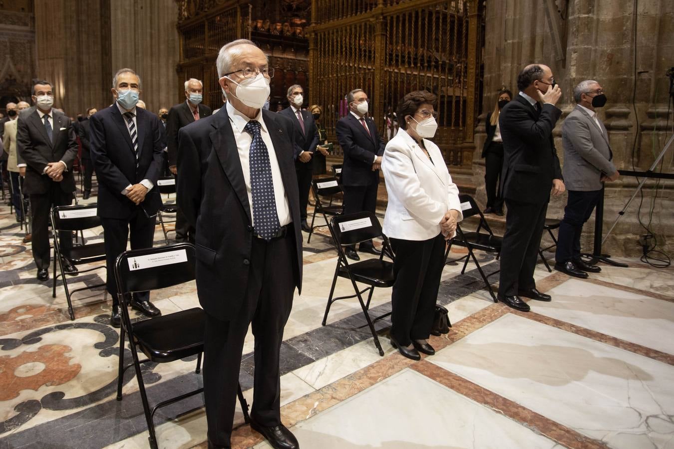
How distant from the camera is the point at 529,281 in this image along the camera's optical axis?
4.49 metres

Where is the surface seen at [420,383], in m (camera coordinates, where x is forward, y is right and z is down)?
(2.96, 0.49, 0.93)

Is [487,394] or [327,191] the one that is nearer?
[487,394]

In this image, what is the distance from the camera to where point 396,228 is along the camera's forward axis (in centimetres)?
316

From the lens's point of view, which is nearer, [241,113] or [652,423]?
[241,113]

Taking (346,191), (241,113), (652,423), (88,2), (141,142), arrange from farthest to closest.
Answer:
1. (88,2)
2. (346,191)
3. (141,142)
4. (652,423)
5. (241,113)

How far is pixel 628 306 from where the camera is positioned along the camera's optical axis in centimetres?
431

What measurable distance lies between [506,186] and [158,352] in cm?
307

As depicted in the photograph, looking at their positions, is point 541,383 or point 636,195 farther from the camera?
point 636,195

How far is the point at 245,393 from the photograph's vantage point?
2854 mm

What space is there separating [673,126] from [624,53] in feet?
3.26

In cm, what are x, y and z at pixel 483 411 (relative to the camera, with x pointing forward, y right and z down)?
(268, 78, 99)

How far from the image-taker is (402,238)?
3.13 metres

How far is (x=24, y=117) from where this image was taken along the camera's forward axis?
190 inches

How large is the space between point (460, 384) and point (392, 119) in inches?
270

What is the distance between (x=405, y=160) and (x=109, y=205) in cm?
217

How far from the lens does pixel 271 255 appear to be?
2.12 metres

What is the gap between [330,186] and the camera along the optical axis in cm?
630

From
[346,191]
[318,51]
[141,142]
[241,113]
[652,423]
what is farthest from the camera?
[318,51]

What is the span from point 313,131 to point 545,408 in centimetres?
499

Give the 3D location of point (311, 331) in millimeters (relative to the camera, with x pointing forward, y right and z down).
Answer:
(3711, -188, 781)

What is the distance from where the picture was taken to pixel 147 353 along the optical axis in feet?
7.68

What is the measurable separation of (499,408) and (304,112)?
512 cm
